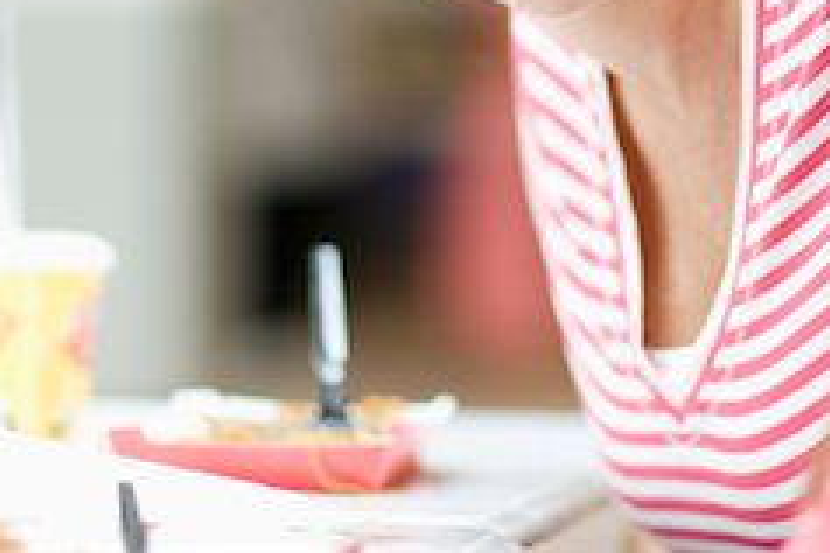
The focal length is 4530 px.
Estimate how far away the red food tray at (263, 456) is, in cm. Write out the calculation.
Edges: (113, 452), (418, 456)
Real size ≈ 13.9 cm
Size in pixels = sqrt((418 - 113)^2 + (456 - 452)^2) = 305 px
Distance from the camera = focal length * real size / size in pixels = 4530 * 13.9 / 305 = 206.4 cm
